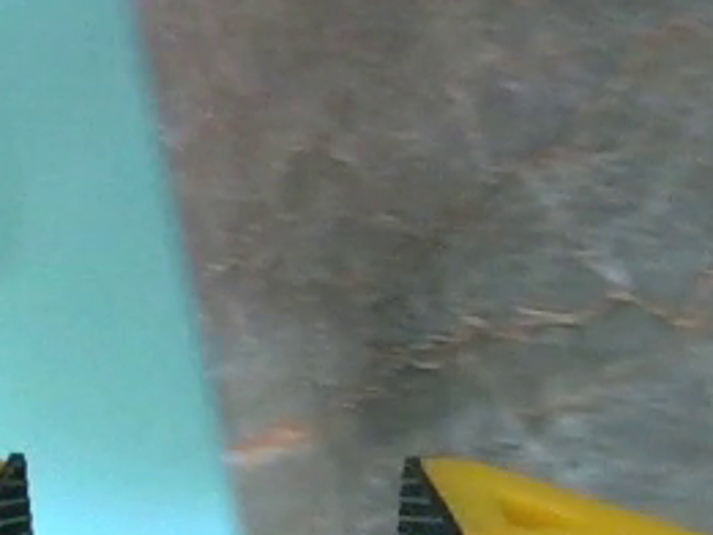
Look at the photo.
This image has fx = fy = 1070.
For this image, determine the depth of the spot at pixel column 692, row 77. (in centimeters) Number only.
11.9
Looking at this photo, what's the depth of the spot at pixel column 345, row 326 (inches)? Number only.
6.9
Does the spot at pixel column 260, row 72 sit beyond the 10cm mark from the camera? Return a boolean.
true
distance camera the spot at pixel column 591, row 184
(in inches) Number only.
5.2
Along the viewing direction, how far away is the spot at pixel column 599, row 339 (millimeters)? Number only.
139
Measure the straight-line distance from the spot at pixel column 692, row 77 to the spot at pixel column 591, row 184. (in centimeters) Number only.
1.9
